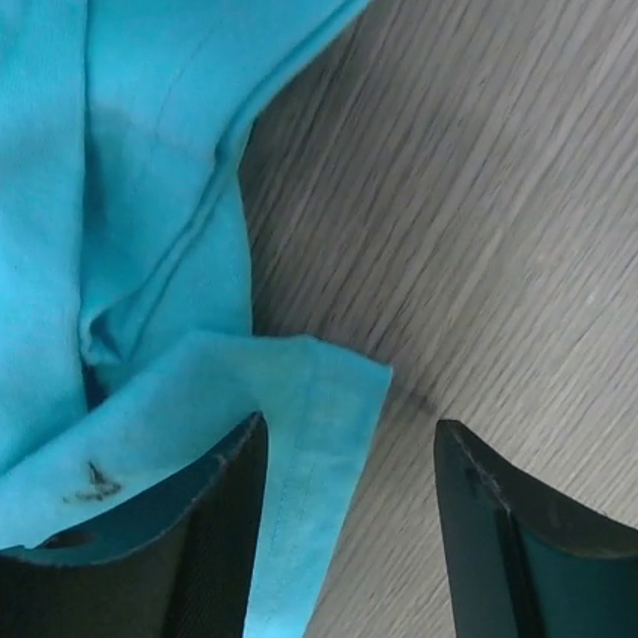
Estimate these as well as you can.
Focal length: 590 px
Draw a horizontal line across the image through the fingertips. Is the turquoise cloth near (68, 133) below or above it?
Above.
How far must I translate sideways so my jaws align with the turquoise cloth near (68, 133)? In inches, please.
2.1in left.
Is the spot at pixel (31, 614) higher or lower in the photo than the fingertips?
Lower.
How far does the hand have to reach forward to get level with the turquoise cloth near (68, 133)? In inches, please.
About 0.9in.
